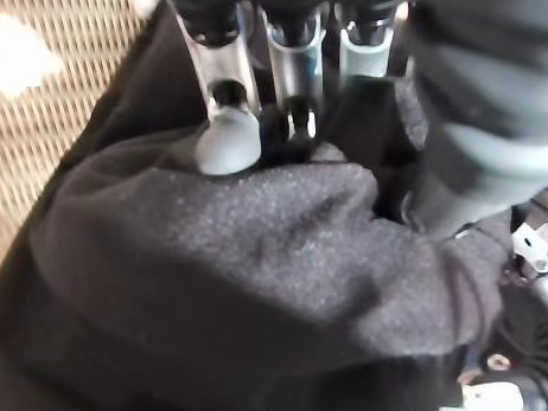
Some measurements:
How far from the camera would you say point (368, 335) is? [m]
0.093 metres.
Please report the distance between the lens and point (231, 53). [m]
0.105 metres.
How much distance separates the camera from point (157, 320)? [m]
0.103 metres.
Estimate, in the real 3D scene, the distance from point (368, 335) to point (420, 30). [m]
0.071 metres.
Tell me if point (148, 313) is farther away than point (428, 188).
Yes.
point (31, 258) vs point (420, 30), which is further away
Point (31, 258).
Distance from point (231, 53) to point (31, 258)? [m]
0.094 metres.
